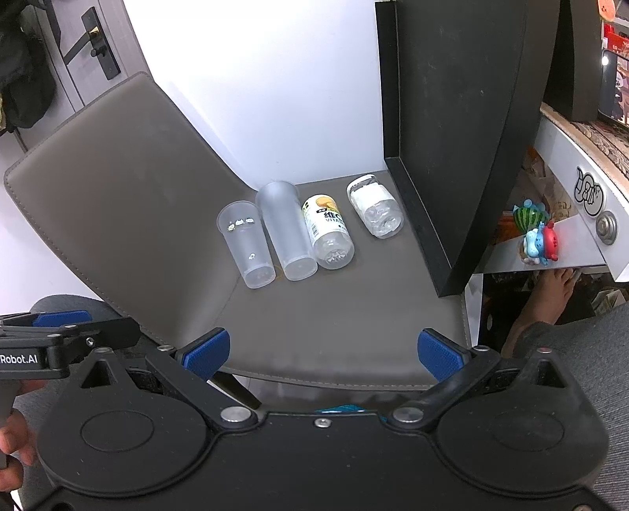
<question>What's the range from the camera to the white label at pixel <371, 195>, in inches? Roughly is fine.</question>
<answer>18 in.</answer>
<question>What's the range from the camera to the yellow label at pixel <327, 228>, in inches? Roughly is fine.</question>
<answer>17 in.</answer>
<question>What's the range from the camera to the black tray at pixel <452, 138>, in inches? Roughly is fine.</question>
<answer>13 in.</answer>
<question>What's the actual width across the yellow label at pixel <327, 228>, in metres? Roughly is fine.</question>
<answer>I'd say 0.06 m.</answer>
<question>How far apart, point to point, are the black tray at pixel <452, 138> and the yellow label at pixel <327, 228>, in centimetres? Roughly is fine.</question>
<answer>About 22 cm, straight-line.</answer>
